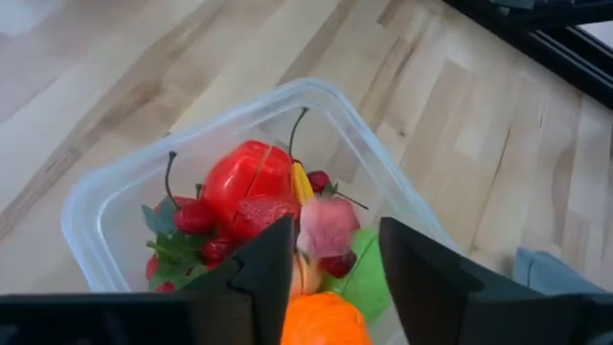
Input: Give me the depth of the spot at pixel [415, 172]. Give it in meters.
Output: 0.28 meters or so.
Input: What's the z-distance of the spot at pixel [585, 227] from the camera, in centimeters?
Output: 31 centimeters, roughly.
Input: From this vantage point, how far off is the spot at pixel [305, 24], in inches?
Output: Roughly 12 inches.
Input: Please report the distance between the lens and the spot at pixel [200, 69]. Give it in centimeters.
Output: The camera is 26 centimeters from the spot at pixel [200, 69].
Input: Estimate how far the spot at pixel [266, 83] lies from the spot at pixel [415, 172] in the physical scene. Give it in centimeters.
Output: They're about 16 centimeters apart.
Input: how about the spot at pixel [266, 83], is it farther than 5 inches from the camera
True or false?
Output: True
